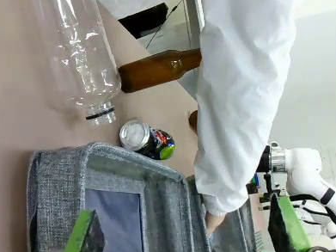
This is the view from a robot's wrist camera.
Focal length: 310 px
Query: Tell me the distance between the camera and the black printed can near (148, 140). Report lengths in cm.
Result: The black printed can near (148, 140) is at a depth of 49.6 cm.
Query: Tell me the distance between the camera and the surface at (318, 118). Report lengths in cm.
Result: The surface at (318, 118) is at a depth of 350.5 cm.
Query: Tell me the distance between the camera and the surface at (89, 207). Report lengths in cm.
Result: The surface at (89, 207) is at a depth of 38.8 cm.
